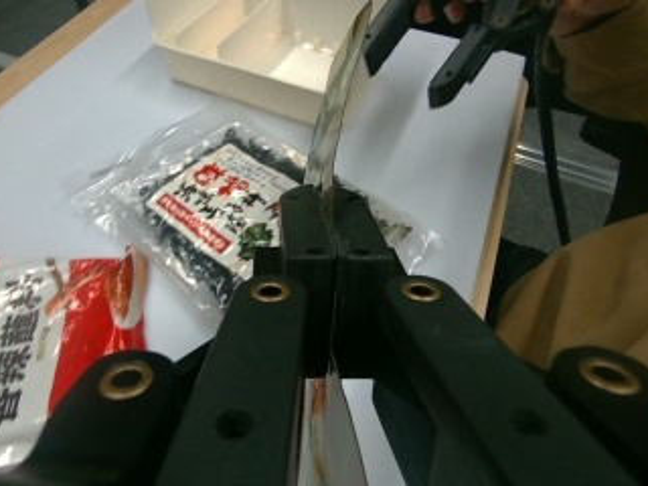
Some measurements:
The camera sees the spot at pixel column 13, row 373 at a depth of 28.0 cm.
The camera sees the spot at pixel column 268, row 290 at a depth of 8.0 cm.
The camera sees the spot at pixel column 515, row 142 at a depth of 46.4 cm.
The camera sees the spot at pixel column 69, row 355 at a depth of 28.6 cm.
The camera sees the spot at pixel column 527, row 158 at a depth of 137.5 cm.
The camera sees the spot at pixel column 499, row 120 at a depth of 47.6 cm.
